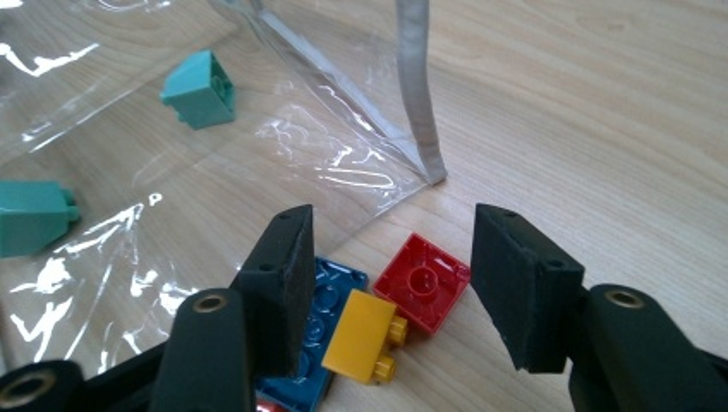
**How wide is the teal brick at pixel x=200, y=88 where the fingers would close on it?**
3.9 cm.

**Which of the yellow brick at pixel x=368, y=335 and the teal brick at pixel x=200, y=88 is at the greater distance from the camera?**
The teal brick.

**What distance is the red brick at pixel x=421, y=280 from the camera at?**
16.6 cm.

